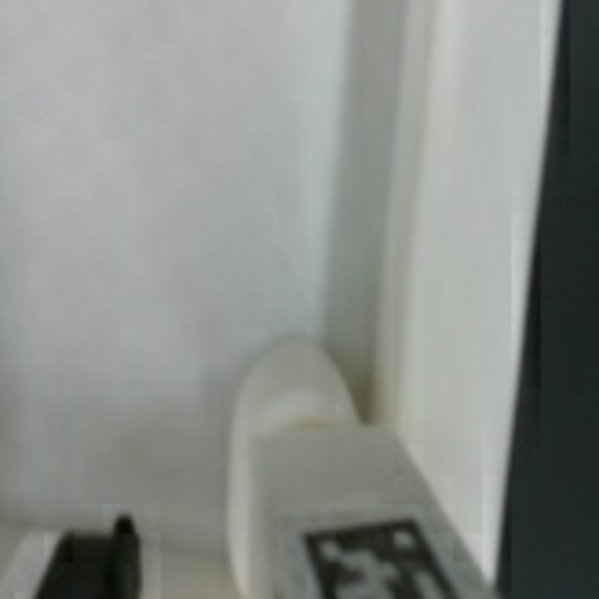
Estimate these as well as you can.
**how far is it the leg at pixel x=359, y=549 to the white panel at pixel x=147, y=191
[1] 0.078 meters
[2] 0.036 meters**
1

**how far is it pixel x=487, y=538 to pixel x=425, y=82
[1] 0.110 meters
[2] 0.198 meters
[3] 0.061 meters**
3

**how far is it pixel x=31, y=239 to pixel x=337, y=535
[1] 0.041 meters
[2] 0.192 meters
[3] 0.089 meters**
3

